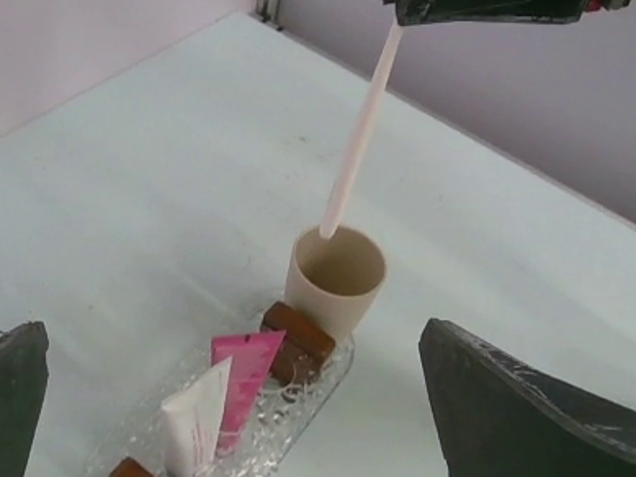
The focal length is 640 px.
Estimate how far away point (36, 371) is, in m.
0.139
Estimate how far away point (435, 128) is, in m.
0.826
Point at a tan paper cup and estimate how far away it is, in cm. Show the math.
Pixel: (337, 275)
Opposite edges: (304, 313), (363, 234)
Size in pixels = √((363 - 304)² + (313 - 234)²) = 99 px
Physical size ≈ 8.4 cm
Distance = focal length · physical size / size in pixels = 640 · 8.4 / 99 = 54.3 cm
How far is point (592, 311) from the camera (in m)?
0.659
